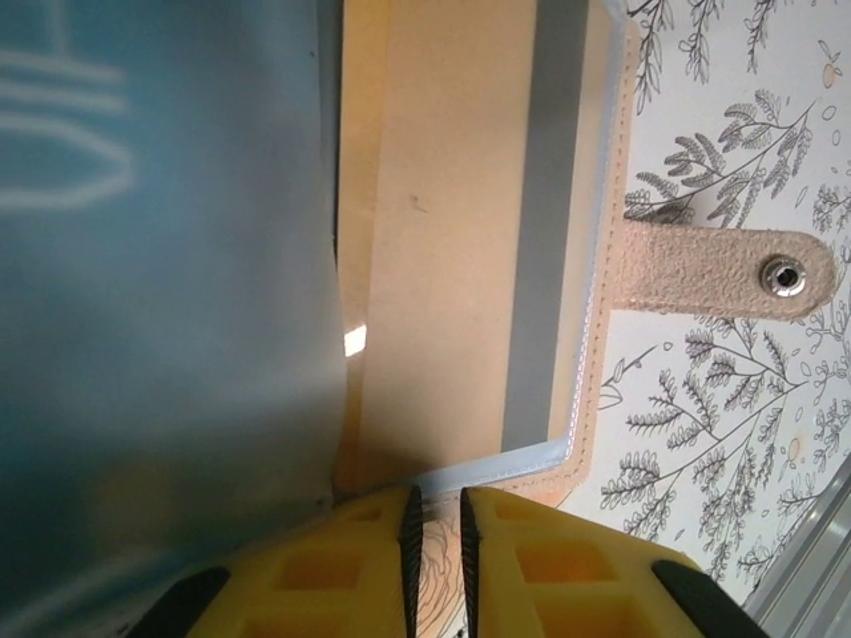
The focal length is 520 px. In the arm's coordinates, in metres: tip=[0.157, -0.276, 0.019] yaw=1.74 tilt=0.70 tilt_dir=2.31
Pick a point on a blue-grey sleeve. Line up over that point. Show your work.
Blue-grey sleeve: at (161, 294)
Spot straight below the gripper: (423, 499)
Error right in the image: about -0.043 m
Error up in the image: about 0.041 m
Image right, in the arm's axes = (cos(yaw), sin(yaw)) = (cos(1.74), sin(1.74)) = (-0.168, 0.986)
Image up, in the arm's axes = (-sin(yaw), cos(yaw)) = (-0.986, -0.168)
Move = error right * image right + error up * image up = -0.043 * (-0.168, 0.986) + 0.041 * (-0.986, -0.168) = (-0.033, -0.049) m
Target = tip + move = (0.157, -0.276) + (-0.033, -0.049) = (0.124, -0.325) m
Length of the move = sqrt((-0.033)^2 + (-0.049)^2) = 0.059 m
Lined up before the move (within 0.02 m)? 0.059 >= 0.02, so no
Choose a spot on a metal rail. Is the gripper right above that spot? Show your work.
Metal rail: at (805, 565)
Spot straight below the gripper: (423, 499)
Error right in the image: about 0.191 m
Error up in the image: about -0.081 m
Image right, in the arm's axes = (cos(yaw), sin(yaw)) = (cos(1.74), sin(1.74)) = (-0.168, 0.986)
Image up, in the arm's axes = (-sin(yaw), cos(yaw)) = (-0.986, -0.168)
Move = error right * image right + error up * image up = 0.191 * (-0.168, 0.986) + (-0.081) * (-0.986, -0.168) = (0.048, 0.202) m
Target = tip + move = (0.157, -0.276) + (0.048, 0.202) = (0.205, -0.074) m
Length of the move = sqrt(0.048^2 + 0.202^2) = 0.208 m
Lined up (within 0.02 m)? 0.208 >= 0.02, so no
